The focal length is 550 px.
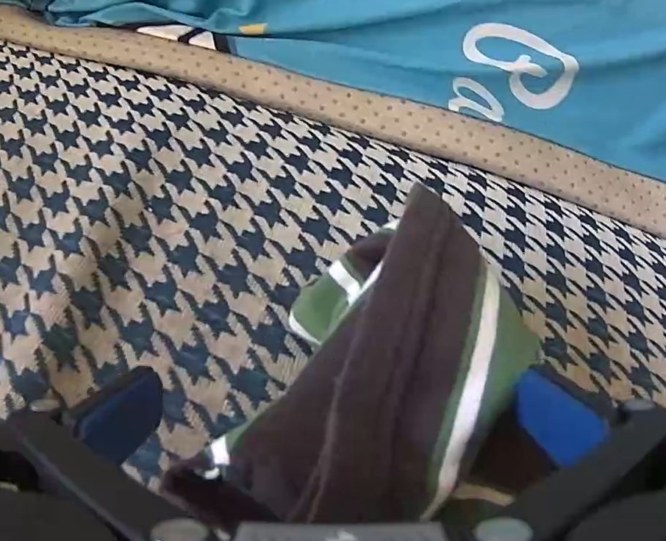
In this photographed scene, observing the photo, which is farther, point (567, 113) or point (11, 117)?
point (567, 113)

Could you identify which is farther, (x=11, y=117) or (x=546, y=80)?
(x=546, y=80)

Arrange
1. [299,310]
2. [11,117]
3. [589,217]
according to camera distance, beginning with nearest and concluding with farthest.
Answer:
[299,310], [11,117], [589,217]

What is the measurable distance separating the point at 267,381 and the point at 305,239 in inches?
3.10

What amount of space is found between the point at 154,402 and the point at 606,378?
203 millimetres

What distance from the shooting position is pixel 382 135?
33.1cm

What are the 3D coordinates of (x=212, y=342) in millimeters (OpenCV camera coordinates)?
(-48, 29, 214)

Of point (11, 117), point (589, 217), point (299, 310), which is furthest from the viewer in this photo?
point (589, 217)

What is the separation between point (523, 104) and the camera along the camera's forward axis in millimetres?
332

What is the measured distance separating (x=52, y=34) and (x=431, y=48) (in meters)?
0.265

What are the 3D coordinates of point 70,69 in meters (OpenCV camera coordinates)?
(-0.177, -0.133, 0.320)

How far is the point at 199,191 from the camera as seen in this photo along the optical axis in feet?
0.875

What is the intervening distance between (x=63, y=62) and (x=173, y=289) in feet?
0.707

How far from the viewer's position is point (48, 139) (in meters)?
0.269

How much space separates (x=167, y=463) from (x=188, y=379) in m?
0.035

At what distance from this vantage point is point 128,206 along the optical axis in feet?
0.810

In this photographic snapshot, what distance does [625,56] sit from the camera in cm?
30.1

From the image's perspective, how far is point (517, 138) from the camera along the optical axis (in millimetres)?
327

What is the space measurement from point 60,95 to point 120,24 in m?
0.076

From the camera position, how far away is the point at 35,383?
0.577 ft

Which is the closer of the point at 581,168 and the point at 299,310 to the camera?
the point at 299,310

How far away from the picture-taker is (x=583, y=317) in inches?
10.13

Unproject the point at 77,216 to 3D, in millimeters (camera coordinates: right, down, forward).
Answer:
(-118, -24, 233)
